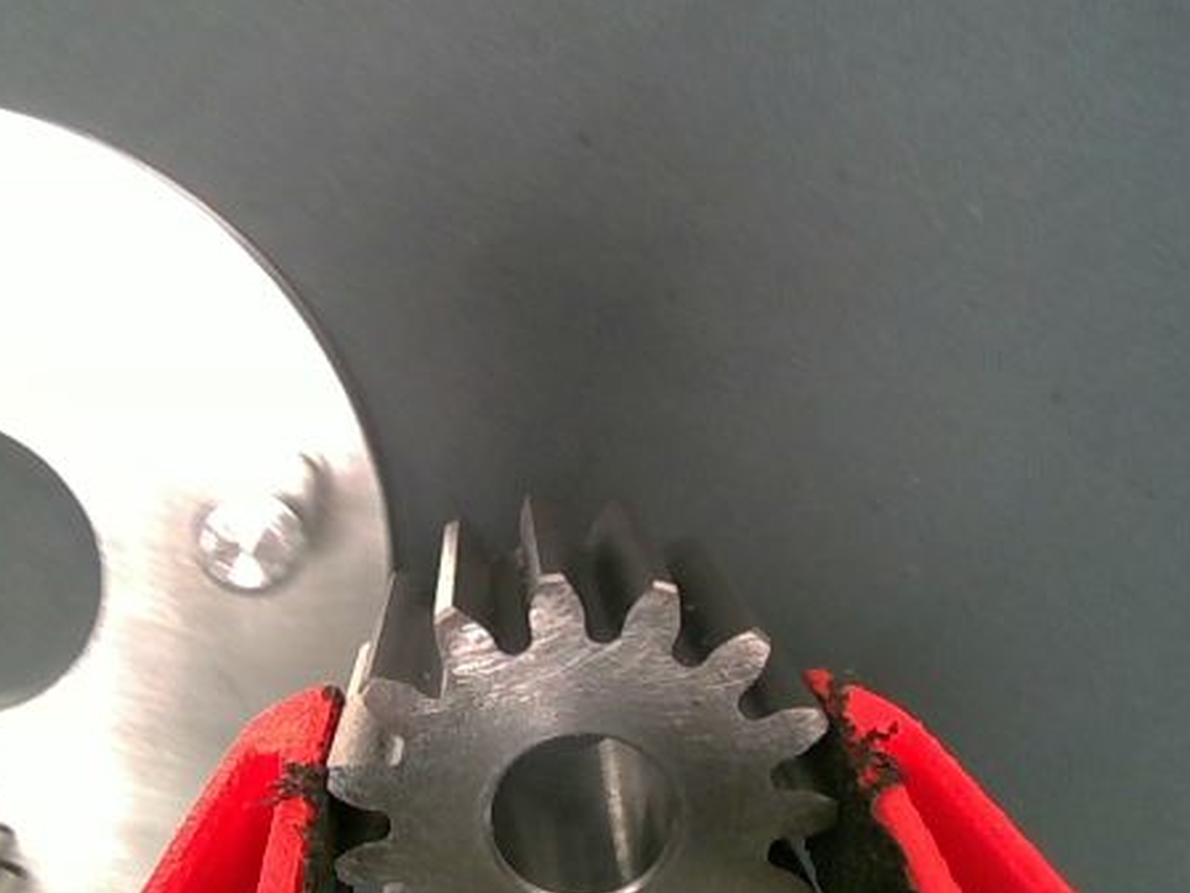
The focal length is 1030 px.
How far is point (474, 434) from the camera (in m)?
0.157
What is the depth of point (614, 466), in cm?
16.0
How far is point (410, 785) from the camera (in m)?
0.080
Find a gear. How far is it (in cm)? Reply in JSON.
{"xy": [588, 764], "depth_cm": 9.2}
